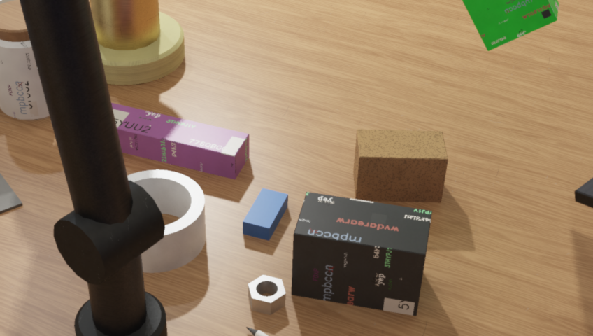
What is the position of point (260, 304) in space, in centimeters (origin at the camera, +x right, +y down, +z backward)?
(-3.3, 12.6, -89.5)

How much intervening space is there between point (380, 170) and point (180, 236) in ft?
0.738

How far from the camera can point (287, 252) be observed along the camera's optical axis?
969 millimetres

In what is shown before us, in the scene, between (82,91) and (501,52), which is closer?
(82,91)

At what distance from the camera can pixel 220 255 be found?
0.962 metres

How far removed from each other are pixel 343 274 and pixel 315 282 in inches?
1.21

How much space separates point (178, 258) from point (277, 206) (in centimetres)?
12.2

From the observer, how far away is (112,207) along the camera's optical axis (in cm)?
74.8

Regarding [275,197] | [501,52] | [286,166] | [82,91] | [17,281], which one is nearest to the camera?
[82,91]

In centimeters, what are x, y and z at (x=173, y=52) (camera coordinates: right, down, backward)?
(-15.3, -14.4, -120.4)

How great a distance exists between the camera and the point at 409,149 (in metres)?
1.011

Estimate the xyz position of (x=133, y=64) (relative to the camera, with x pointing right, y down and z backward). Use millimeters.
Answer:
(-198, -126, -1176)

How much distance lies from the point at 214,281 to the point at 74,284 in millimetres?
134

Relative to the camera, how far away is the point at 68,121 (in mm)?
702

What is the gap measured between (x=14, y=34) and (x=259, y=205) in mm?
333

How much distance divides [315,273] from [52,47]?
1.136ft

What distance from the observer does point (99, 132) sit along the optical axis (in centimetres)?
71.3

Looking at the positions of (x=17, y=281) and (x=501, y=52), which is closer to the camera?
(x=17, y=281)

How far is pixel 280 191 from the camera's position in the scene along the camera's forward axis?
1.044 meters

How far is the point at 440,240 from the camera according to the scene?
0.990m

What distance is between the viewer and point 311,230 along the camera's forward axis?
0.876 m

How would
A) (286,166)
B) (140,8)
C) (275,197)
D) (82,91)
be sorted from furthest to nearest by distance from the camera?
(140,8) > (286,166) > (275,197) > (82,91)
